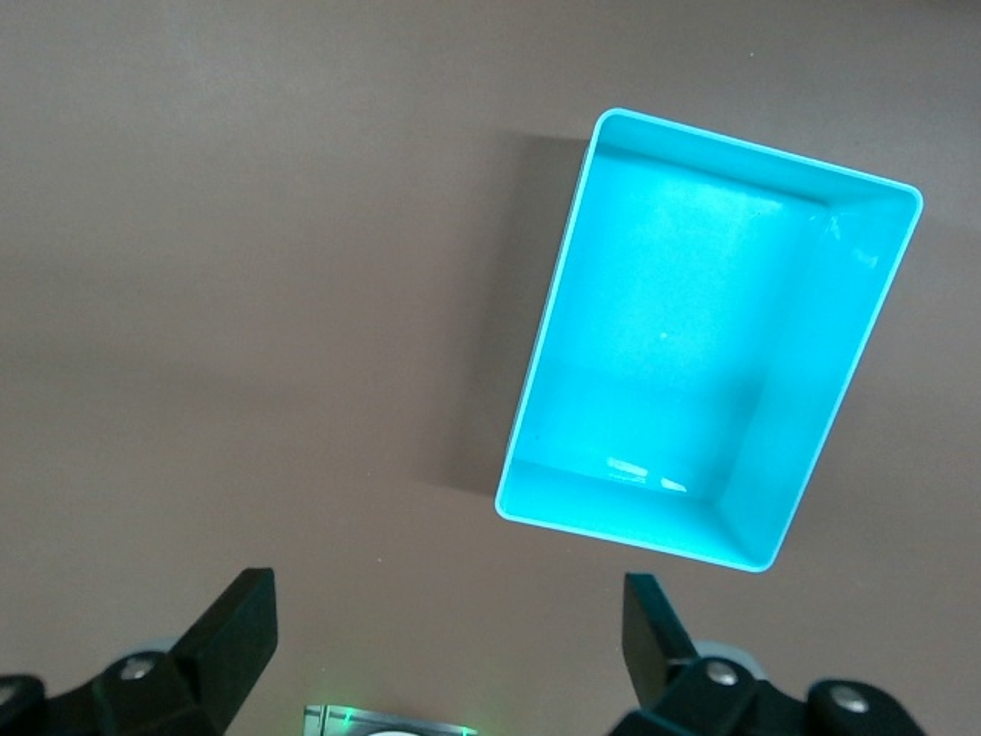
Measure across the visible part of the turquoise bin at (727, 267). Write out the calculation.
Actual size ~ 32.3 cm
Edges: (655, 550), (763, 145)
Size in the image = sqrt((763 - 655)**2 + (550 - 145)**2) = 419 px
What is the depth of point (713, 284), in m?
0.535
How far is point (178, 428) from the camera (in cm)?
57.7
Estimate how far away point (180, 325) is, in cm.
55.0
